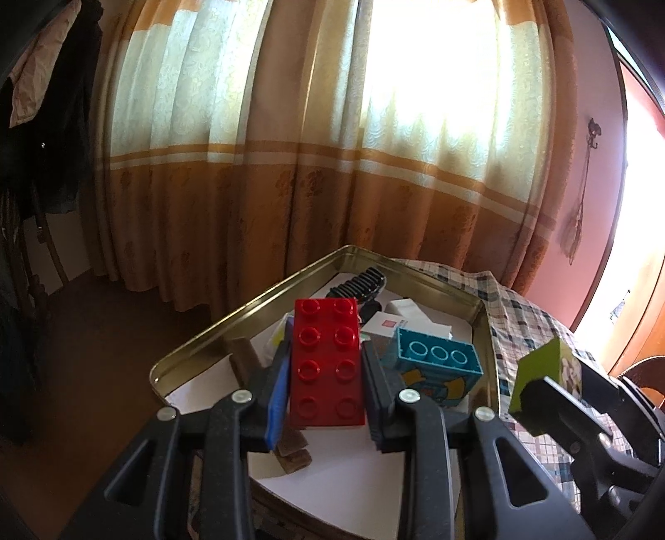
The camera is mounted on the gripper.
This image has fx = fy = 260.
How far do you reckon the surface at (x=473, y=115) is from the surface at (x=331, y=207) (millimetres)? 497 mm.
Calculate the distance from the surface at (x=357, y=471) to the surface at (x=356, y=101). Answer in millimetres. 727 mm.
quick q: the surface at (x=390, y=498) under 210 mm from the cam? Yes.
